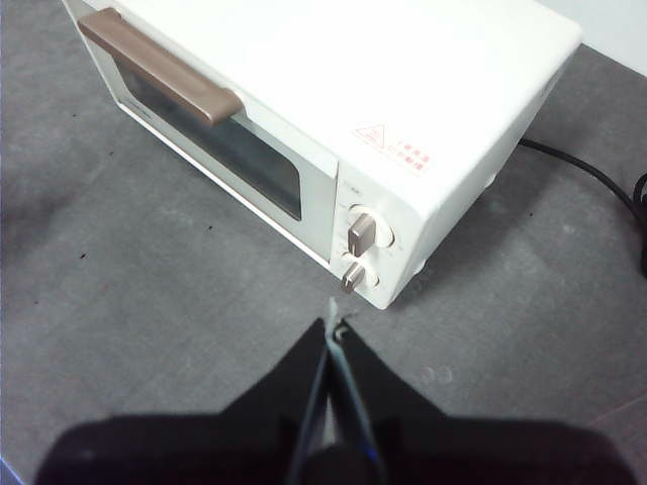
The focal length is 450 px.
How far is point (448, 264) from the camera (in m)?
0.46
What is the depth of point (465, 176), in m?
0.27
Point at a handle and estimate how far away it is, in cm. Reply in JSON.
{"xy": [157, 66], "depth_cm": 30.0}
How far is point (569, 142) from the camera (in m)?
0.54
